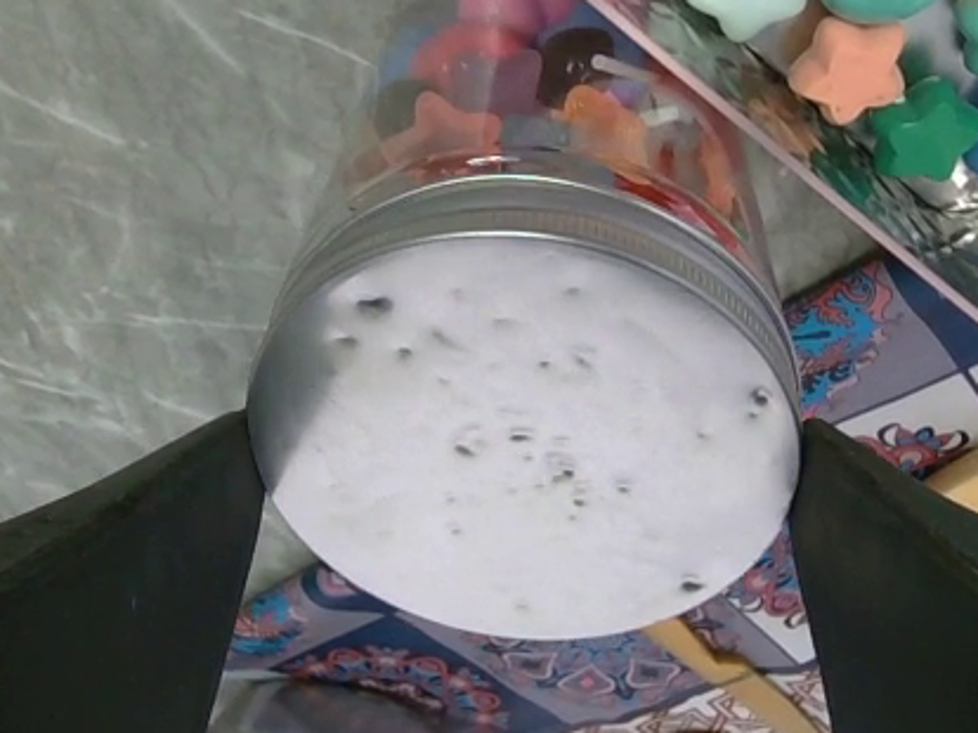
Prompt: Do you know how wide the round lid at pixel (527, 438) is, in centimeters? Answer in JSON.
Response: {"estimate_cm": 8.0}

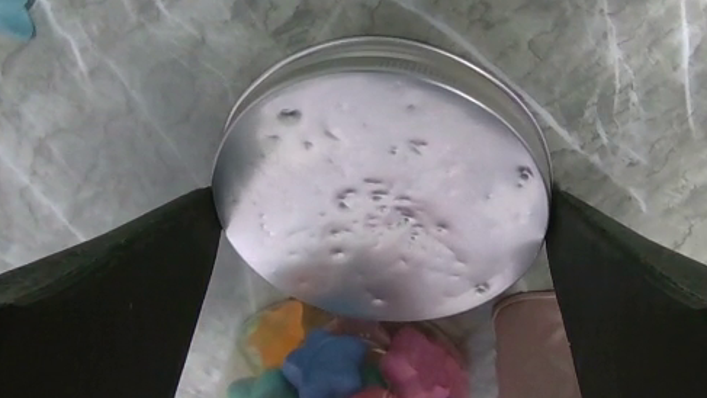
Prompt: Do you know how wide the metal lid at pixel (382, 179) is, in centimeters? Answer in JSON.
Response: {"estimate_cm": 7.7}

